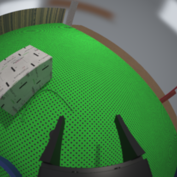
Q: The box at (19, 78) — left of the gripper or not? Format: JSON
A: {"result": true}
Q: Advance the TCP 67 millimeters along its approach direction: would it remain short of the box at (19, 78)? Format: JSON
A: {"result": false}
